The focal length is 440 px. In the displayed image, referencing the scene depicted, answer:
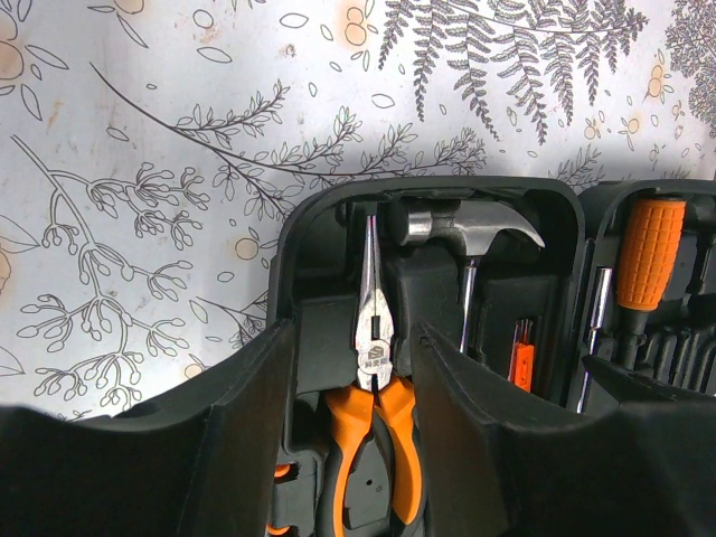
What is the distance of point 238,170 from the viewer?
0.533 feet

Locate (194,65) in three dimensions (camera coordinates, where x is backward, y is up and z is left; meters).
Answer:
(-0.148, 0.072, 0.057)

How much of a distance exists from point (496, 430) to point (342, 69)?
151 millimetres

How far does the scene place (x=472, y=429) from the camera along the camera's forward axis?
0.070 meters

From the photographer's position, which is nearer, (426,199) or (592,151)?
(426,199)

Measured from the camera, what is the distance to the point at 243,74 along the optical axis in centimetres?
15.4

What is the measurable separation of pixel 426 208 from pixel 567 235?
2.98 inches

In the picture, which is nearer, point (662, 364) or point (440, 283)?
point (440, 283)

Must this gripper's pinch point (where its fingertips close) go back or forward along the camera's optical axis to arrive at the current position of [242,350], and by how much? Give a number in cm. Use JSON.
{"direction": "back", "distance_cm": 3.7}

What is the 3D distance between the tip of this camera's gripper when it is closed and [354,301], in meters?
0.021

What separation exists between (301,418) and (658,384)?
158mm

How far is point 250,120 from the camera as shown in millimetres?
159

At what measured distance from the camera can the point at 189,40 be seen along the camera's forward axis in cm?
14.5

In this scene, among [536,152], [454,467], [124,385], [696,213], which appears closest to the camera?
[454,467]

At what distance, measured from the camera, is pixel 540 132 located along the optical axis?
215 mm

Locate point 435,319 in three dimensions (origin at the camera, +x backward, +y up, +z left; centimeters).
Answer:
(-18.4, -1.9, -3.2)

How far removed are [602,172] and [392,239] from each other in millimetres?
145

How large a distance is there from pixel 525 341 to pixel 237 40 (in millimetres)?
177

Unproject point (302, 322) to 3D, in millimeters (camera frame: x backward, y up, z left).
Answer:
(-158, -17, 21)

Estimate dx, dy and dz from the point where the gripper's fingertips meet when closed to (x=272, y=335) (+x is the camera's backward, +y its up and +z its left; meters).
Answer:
(0.023, 0.001, 0.022)

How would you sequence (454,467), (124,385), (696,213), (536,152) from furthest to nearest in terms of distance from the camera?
1. (696,213)
2. (536,152)
3. (124,385)
4. (454,467)

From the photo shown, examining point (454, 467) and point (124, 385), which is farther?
point (124, 385)

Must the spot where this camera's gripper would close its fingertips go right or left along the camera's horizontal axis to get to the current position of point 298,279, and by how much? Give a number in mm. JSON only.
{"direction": "left", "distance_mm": 20}

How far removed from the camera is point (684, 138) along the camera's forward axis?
0.260 meters

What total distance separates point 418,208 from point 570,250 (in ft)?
0.267

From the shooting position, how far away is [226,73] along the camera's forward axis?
15.2cm

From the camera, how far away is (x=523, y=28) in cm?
19.6
